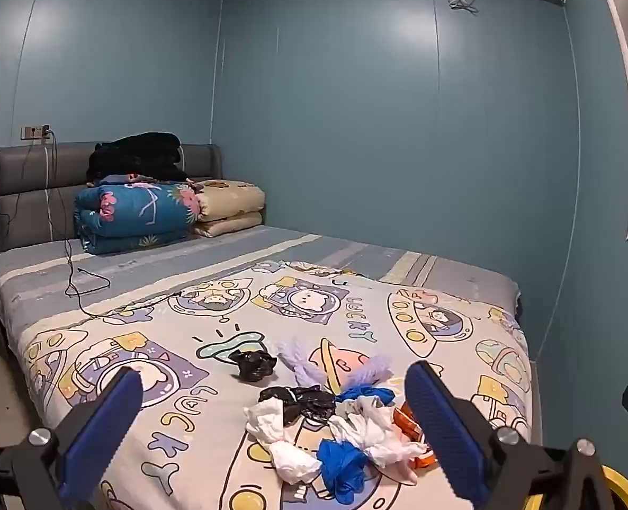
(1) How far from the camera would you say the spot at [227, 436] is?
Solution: Its depth is about 41.0 centimeters.
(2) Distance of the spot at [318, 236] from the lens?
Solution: The camera is 212.5 centimeters from the spot at [318, 236].
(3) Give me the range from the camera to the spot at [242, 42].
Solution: Maybe 222.2 centimeters.
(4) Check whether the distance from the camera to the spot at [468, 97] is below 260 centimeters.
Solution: Yep
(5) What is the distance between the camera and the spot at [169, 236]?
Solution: Roughly 164.6 centimeters.
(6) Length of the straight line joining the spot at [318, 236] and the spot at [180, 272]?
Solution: I'd say 107.3 centimeters.
